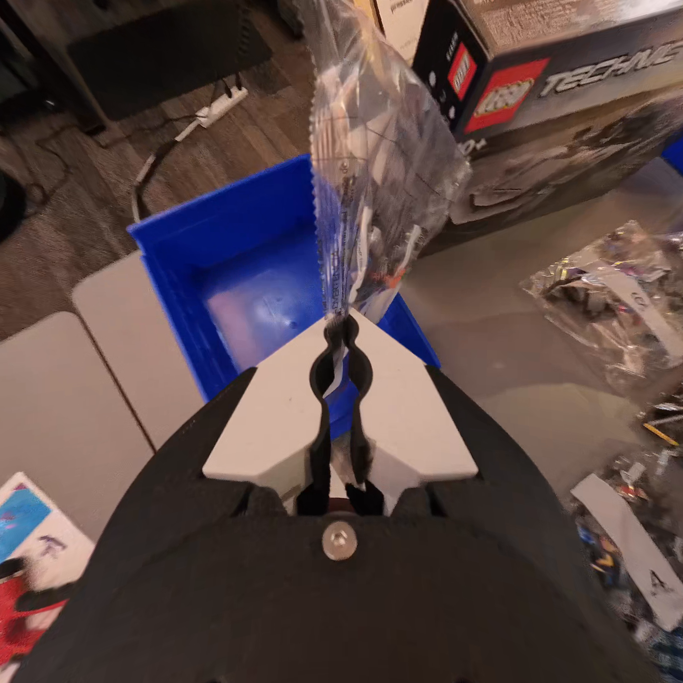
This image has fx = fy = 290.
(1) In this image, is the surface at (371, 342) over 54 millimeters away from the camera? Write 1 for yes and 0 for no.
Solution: 1
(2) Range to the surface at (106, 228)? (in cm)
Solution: 113.0 centimeters
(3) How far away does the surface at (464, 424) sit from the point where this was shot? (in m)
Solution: 0.075 meters
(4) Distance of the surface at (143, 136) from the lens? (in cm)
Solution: 122.7 centimeters
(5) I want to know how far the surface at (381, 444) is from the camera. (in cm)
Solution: 7.0 centimeters
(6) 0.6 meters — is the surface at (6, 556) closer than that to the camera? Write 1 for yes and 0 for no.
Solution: 1
